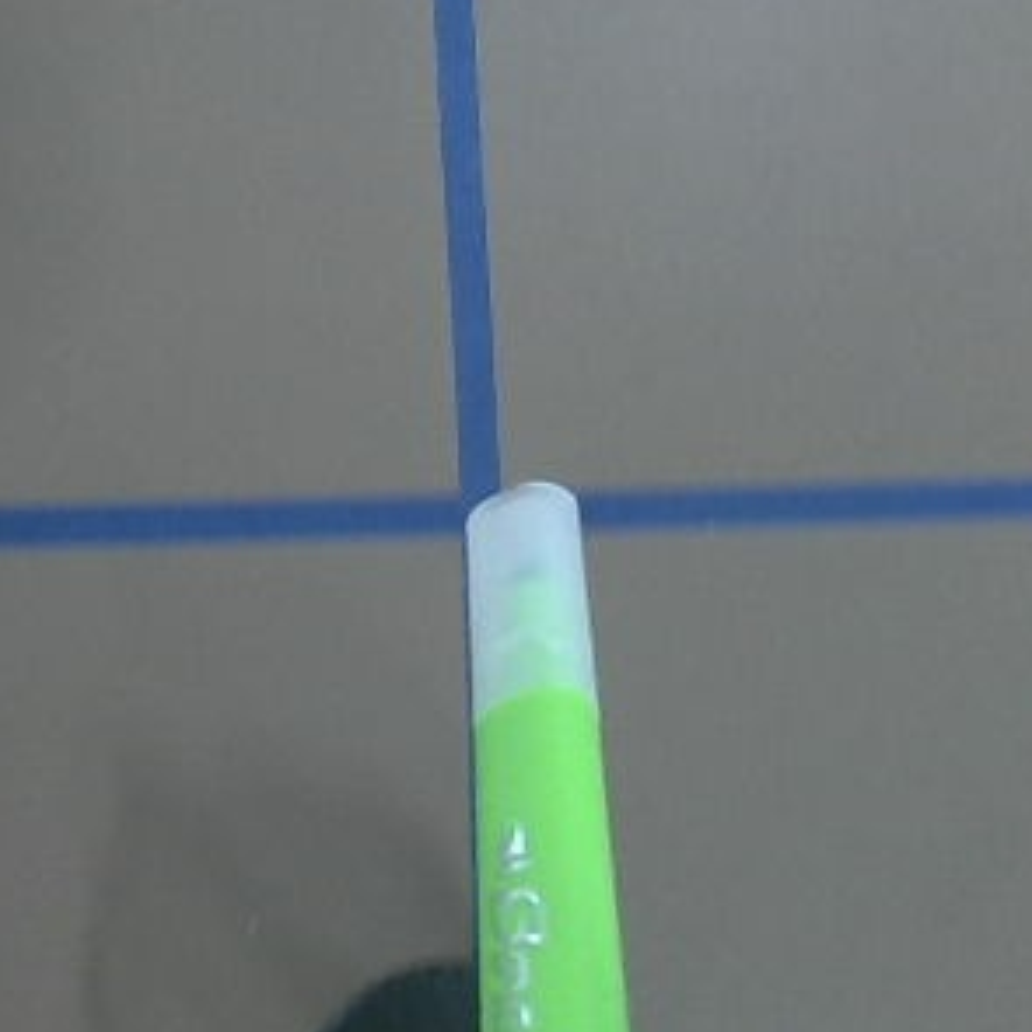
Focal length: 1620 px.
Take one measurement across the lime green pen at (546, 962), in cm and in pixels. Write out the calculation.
Actual size ~ 1.5 cm
Opposite edges: (481, 967), (620, 958)
Size in the image = sqrt((620 - 481)**2 + (967 - 958)**2) = 139 px
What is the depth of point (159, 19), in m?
0.399
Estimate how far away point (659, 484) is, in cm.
40.6
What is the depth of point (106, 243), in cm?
39.6
